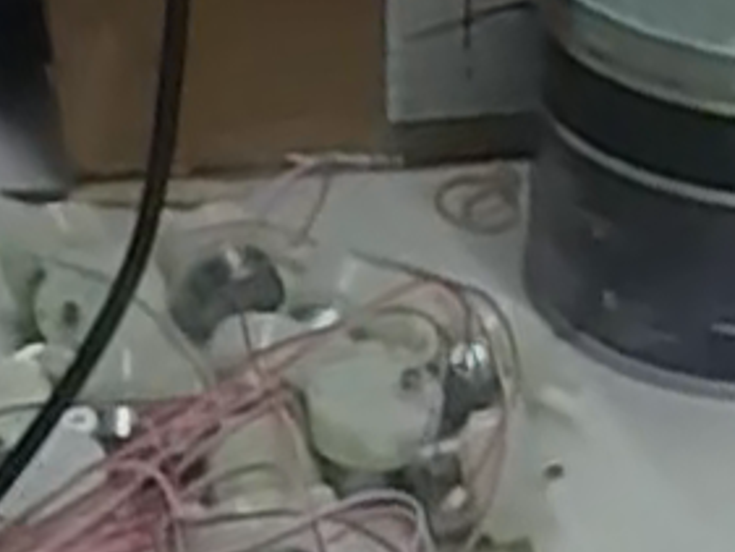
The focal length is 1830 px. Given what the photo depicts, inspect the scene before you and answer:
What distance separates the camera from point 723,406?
1.592ft

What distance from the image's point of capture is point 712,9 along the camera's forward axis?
1.873ft

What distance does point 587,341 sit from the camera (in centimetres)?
51.3

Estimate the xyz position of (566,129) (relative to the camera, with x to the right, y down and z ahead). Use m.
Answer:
(0.054, -0.040, 0.496)

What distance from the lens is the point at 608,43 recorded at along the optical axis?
0.470 m

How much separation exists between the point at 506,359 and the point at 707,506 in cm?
6.4

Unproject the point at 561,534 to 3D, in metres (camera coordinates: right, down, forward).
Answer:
(0.046, 0.062, 0.439)

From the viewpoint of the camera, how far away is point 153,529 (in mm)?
383

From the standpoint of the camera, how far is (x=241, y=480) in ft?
1.293

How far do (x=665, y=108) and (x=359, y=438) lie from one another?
0.115m

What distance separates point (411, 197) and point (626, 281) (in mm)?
115

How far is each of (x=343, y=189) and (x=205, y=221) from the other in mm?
80

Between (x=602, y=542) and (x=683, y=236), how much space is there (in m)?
0.085

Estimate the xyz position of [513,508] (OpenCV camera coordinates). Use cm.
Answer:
(3.4, 5.5, 43.1)

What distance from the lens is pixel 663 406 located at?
486 millimetres

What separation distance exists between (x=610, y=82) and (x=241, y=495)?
0.506ft

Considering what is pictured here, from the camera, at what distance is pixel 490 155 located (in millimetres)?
591

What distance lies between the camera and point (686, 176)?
1.543 ft
